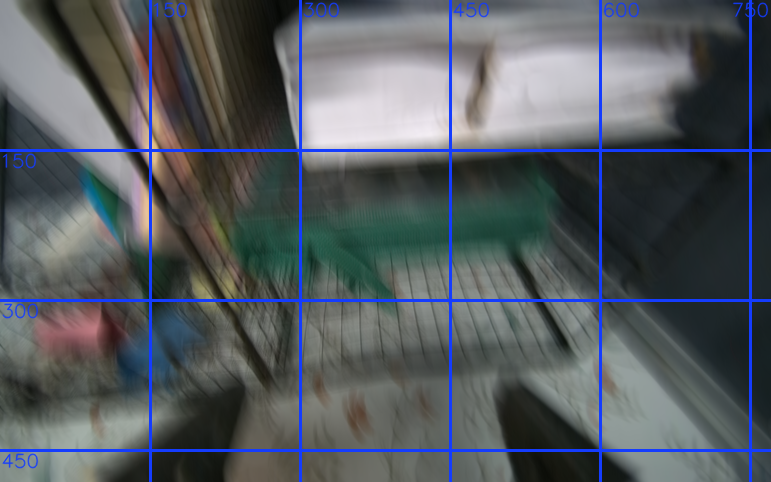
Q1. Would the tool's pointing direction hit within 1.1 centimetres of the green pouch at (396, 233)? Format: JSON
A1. {"result": false}

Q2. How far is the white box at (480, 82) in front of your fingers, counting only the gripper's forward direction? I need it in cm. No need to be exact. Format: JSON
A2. {"result_cm": 7}

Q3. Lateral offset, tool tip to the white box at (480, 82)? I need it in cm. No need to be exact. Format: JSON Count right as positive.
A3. {"right_cm": 4}

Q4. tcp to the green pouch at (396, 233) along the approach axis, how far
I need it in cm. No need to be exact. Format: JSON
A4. {"result_cm": 7}

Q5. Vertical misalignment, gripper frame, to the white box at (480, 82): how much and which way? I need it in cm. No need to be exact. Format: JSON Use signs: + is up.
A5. {"up_cm": 9}

